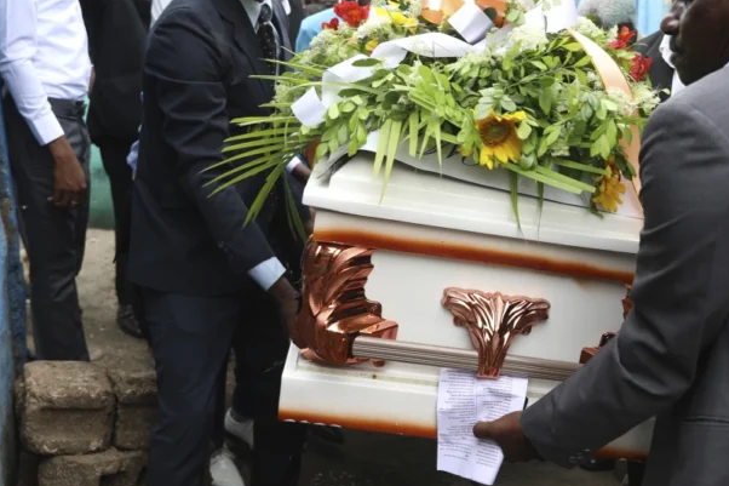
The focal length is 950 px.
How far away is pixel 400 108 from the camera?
194 centimetres

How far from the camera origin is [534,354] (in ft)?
6.37

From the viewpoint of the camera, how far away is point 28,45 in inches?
138

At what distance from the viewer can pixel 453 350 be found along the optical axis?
1917 mm

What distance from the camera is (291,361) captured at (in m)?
2.03

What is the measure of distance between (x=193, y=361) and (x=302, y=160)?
2.87 feet

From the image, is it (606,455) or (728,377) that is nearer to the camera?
(728,377)

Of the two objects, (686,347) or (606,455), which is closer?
(686,347)

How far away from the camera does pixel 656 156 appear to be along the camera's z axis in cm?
153

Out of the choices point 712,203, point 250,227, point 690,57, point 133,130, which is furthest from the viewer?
point 133,130

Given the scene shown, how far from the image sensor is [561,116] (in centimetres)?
191

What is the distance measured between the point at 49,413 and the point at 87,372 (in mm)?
178

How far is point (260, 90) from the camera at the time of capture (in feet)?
9.43

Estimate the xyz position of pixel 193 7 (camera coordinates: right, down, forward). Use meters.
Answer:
(-0.48, -0.66, 2.71)

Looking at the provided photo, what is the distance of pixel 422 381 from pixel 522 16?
84 cm

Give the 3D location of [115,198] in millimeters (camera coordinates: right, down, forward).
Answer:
(-1173, -213, 4588)

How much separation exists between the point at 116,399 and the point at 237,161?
3.18 feet

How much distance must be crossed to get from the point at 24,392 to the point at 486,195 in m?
1.90

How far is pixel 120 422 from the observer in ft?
10.4

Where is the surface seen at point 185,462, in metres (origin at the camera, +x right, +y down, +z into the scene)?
(-0.53, 0.65, 2.87)

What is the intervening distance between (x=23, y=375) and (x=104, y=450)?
444 mm

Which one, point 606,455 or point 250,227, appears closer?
point 606,455

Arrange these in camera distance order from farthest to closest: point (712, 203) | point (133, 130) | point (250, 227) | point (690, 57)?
point (133, 130)
point (250, 227)
point (690, 57)
point (712, 203)
